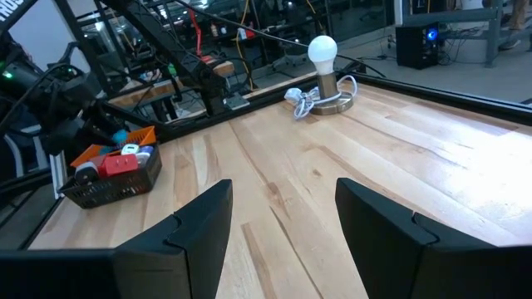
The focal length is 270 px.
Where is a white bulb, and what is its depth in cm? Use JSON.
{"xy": [322, 46], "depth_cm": 57.3}
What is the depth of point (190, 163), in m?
0.539
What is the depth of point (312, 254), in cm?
27.1
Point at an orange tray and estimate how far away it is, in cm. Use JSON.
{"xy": [141, 137], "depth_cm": 61.7}
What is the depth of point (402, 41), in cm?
320.7
